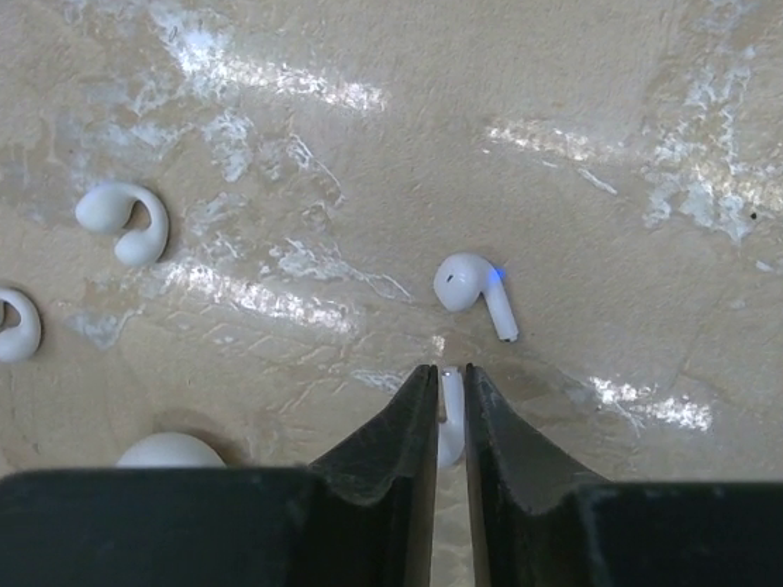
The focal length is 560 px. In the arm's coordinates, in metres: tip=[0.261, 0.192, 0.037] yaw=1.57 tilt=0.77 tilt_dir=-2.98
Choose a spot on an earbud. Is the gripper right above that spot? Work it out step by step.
Earbud: at (103, 210)
Where the gripper would land: (463, 357)
Error right in the image ≈ -0.110 m
Error up in the image ≈ 0.046 m
Image right, in the arm's axes = (cos(yaw), sin(yaw)) = (cos(1.57), sin(1.57)) = (0.001, 1.000)
Image up, in the arm's axes = (-sin(yaw), cos(yaw)) = (-1.000, 0.001)
Move = error right × image right + error up × image up = -0.110 × (0.001, 1.000) + 0.046 × (-1.000, 0.001) = (-0.046, -0.110) m
Target = tip + move = (0.261, 0.192) + (-0.046, -0.110) = (0.215, 0.082) m
Length of the move = √((-0.046)² + (-0.110)²) = 0.119 m
Lined up (within 0.02 m)? 0.119 ≥ 0.02, so no
